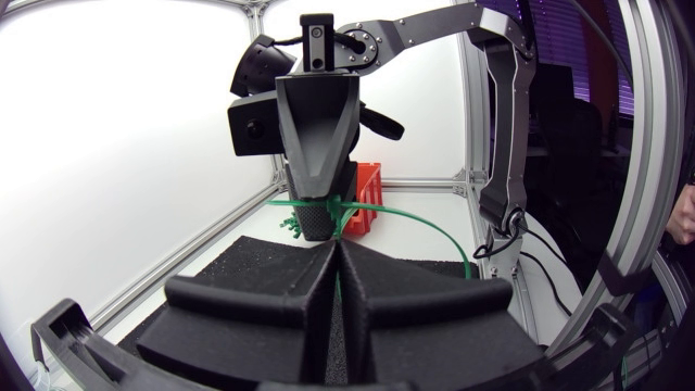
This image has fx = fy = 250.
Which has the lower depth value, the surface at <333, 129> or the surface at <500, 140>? the surface at <333, 129>
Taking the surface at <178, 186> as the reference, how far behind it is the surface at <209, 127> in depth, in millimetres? approximately 97mm
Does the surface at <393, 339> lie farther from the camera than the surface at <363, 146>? no
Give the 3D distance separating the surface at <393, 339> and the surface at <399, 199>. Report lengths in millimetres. approximately 753mm
